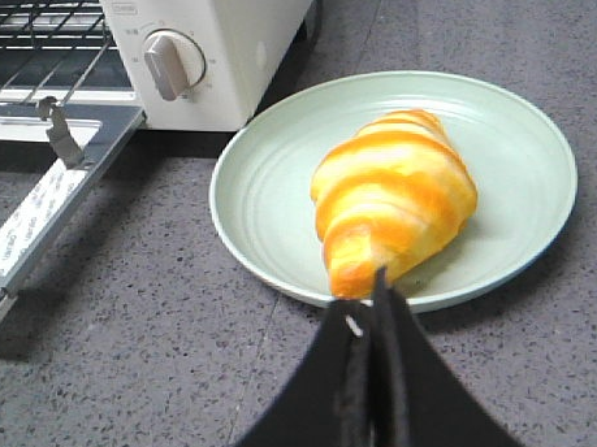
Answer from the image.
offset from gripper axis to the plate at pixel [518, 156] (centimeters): right 8.9, down 5.2
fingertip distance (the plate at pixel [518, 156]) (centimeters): 27.4
